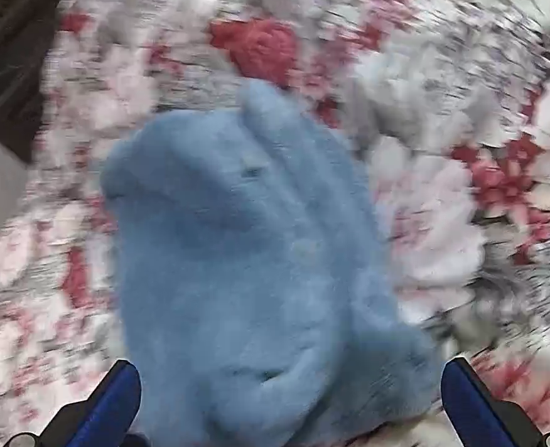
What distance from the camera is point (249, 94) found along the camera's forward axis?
0.20 meters

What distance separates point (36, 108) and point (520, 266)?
2.526 feet

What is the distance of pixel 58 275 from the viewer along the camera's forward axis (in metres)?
0.40

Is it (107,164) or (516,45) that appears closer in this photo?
(516,45)

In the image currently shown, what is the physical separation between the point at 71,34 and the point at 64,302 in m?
0.31

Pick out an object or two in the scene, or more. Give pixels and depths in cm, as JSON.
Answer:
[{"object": "bedspread", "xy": [540, 80], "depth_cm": 13.0}]

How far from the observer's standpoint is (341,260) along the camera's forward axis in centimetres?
16.7

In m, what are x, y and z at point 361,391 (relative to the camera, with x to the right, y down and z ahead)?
(0.036, 0.069, 0.145)

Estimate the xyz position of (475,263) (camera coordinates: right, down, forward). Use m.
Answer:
(0.091, 0.017, 0.157)

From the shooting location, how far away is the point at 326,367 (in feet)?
0.47

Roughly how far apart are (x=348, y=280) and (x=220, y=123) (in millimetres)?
97

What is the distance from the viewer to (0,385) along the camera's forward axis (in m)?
0.37

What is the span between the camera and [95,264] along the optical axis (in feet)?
1.23

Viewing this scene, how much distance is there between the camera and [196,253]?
0.623 ft

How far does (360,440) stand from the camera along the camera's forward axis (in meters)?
0.17

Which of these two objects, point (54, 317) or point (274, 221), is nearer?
point (274, 221)

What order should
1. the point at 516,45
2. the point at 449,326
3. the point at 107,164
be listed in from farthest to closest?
the point at 107,164 > the point at 449,326 > the point at 516,45

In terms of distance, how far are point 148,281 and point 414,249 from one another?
142 millimetres
